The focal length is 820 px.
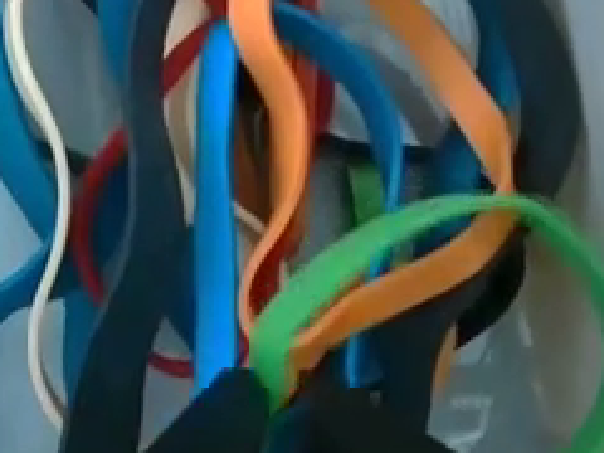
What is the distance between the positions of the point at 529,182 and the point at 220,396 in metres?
0.059

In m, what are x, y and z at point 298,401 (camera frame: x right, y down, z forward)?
(-0.001, 0.023, 0.106)

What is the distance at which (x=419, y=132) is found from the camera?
155 millimetres

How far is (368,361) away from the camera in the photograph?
0.406 ft

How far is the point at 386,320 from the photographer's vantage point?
0.402ft

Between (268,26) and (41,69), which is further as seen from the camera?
(41,69)

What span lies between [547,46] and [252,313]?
0.184 ft

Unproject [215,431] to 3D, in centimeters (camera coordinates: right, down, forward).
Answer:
(-0.9, 2.1, 8.3)

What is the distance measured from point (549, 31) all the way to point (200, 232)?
56 millimetres

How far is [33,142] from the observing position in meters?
0.142

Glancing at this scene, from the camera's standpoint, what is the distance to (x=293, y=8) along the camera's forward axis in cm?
12.9

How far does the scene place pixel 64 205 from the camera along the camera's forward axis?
134 millimetres

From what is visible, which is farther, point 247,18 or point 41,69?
point 41,69

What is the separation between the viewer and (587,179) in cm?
12.2

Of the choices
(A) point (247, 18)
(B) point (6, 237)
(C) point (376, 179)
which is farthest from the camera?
(B) point (6, 237)

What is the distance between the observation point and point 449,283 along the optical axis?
0.120m

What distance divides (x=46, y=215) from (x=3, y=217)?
3.0 cm
